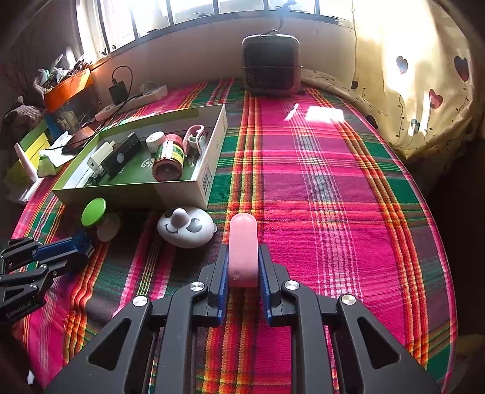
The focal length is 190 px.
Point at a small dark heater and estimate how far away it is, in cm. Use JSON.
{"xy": [271, 65], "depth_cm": 27.4}
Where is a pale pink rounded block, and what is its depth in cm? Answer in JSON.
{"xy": [243, 245], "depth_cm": 11.0}
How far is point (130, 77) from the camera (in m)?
0.45
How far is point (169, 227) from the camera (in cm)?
12.5
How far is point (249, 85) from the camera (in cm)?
32.0
